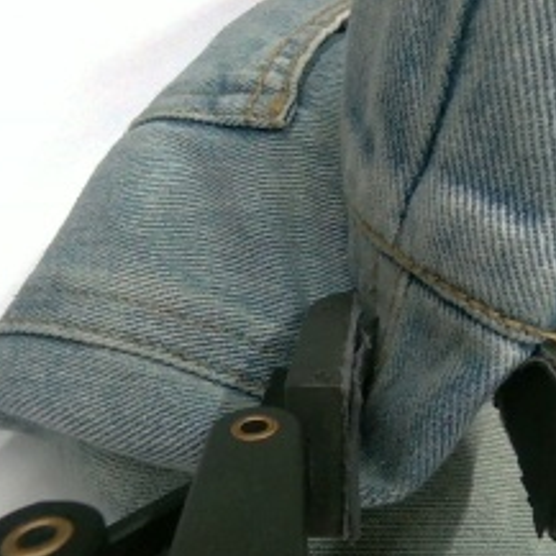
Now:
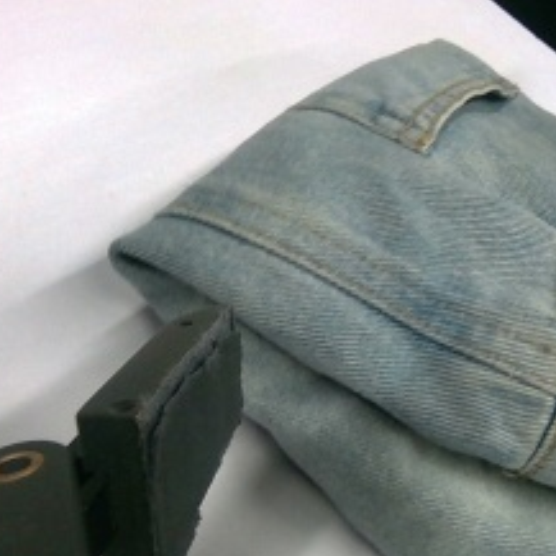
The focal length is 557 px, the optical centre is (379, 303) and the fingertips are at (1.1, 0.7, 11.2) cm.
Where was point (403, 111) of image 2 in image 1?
[248, 76]
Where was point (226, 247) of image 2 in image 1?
[59, 359]
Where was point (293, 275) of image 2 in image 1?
[149, 370]
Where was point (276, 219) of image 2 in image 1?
[116, 306]
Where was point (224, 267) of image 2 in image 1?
[59, 390]
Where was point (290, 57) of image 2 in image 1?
[153, 43]
